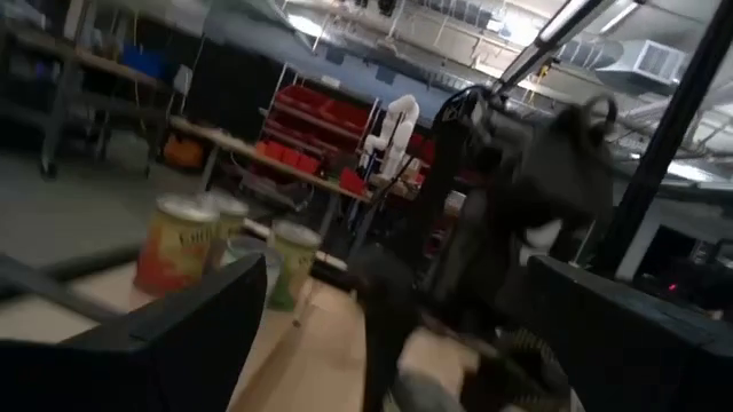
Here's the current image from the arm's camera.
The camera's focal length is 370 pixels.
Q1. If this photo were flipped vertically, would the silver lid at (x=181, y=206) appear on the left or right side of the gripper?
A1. Left.

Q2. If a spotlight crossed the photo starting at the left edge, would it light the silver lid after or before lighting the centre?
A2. Before.

